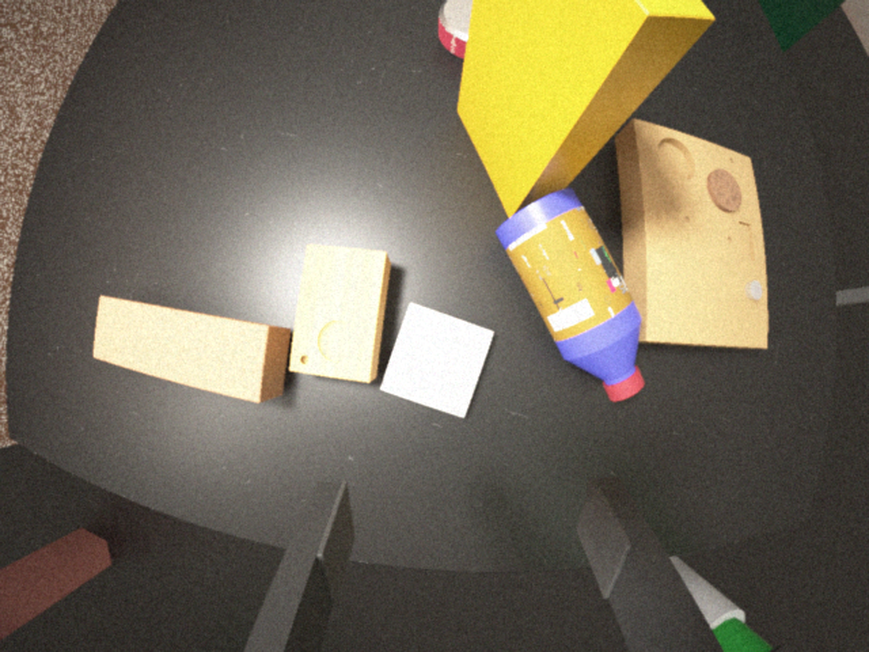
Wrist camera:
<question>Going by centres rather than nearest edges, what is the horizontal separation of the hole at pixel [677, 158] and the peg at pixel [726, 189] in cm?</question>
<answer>About 5.6 cm</answer>
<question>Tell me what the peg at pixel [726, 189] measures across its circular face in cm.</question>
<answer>About 4.1 cm</answer>
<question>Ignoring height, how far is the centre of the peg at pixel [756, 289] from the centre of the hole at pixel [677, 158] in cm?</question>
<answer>About 13.6 cm</answer>
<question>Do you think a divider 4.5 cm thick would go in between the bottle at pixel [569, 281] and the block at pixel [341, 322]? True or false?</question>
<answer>True</answer>
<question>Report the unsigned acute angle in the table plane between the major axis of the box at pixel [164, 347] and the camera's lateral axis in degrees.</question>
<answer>About 8°</answer>
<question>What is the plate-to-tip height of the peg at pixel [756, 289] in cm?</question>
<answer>About 0.8 cm</answer>
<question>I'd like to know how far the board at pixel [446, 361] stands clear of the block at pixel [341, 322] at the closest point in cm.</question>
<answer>About 0.7 cm</answer>
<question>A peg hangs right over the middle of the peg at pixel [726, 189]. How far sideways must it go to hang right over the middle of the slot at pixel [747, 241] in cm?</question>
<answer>About 5.1 cm</answer>
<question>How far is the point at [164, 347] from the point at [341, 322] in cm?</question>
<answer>About 14.4 cm</answer>
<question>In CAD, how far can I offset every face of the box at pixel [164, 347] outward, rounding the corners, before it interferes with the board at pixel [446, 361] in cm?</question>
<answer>About 8.0 cm</answer>
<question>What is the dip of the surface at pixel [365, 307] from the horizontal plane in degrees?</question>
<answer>About 0°</answer>
